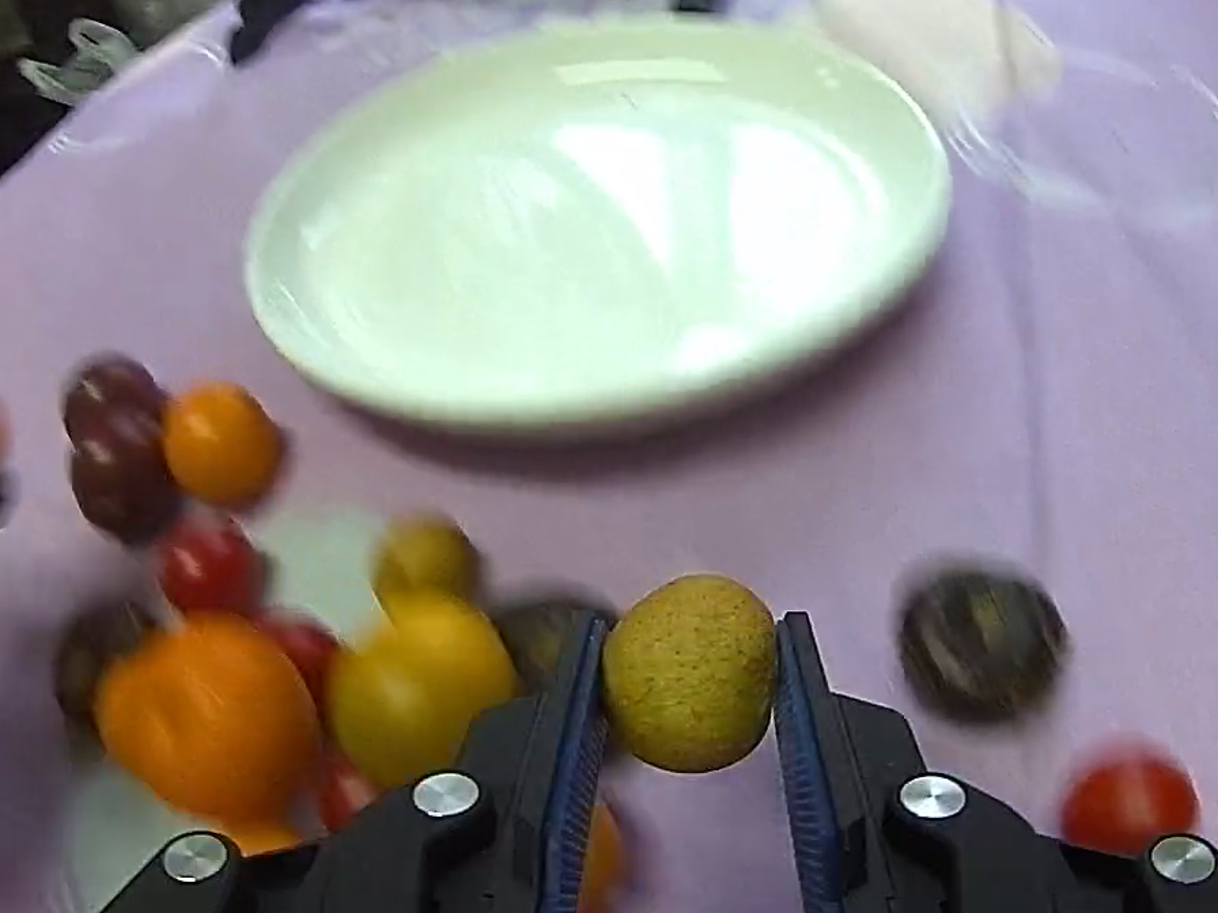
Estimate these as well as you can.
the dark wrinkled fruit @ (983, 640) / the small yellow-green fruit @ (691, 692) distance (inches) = 4.0
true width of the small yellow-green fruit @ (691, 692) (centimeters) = 2.2
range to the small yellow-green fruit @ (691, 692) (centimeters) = 9.9
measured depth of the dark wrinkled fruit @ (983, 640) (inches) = 6.9
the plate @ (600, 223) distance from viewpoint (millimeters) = 308
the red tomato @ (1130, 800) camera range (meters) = 0.141
